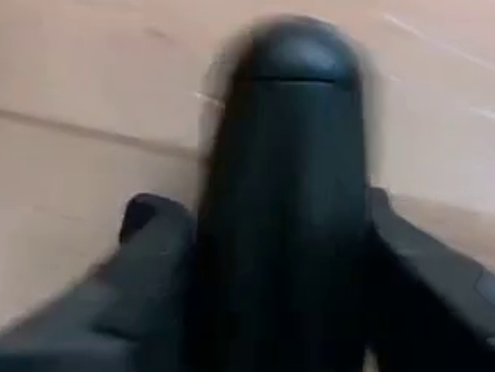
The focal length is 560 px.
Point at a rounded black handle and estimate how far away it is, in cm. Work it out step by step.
Location: (281, 212)
Opposite edges: (199, 223), (368, 235)
Size in the image = sqrt((368 - 199)**2 + (235 - 223)**2) = 169 px
True size ~ 2.6 cm
Depth = focal length * true size / size in the image = 560 * 2.6 / 169 = 8.6 cm
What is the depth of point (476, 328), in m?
0.060
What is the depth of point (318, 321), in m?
0.081
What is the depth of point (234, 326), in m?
0.082
